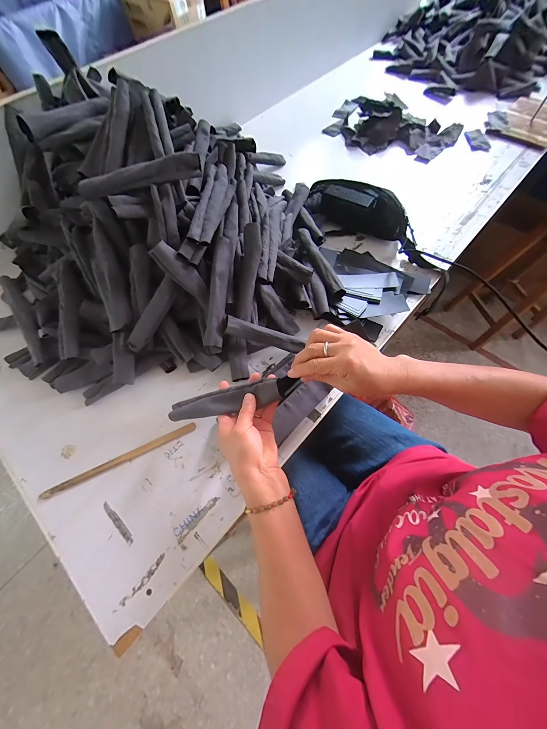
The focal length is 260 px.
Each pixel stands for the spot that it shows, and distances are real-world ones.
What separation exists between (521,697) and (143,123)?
2.416ft

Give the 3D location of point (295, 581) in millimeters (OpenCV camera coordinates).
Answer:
(25, 240, 287)

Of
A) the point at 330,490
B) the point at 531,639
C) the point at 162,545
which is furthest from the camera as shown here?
the point at 330,490

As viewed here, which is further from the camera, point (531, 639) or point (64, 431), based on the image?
point (64, 431)

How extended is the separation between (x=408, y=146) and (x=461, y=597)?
1.121 meters

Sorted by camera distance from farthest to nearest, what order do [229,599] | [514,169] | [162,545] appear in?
[229,599]
[514,169]
[162,545]

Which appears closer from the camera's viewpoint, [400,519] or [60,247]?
[400,519]

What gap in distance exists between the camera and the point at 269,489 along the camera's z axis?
32.0cm

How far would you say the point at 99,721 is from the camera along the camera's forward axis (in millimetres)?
879

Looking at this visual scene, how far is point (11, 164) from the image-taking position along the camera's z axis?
59.1cm

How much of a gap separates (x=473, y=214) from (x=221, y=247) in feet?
2.373

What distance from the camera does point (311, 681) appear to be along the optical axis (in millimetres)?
242

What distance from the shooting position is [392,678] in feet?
0.625

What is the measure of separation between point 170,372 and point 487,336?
150.8 centimetres

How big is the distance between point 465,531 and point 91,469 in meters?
0.538

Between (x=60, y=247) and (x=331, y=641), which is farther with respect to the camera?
(x=60, y=247)

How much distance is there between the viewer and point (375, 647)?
0.223 m

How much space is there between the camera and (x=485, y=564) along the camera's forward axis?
8.10 inches

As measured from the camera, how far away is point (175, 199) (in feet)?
1.387

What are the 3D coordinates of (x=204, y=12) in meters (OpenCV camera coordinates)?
(-0.444, -2.256, 1.661)

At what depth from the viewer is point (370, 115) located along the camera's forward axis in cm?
84.8

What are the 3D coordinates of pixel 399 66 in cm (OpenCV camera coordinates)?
(53.8, -126.9, 110.5)

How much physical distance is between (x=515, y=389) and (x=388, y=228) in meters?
0.471
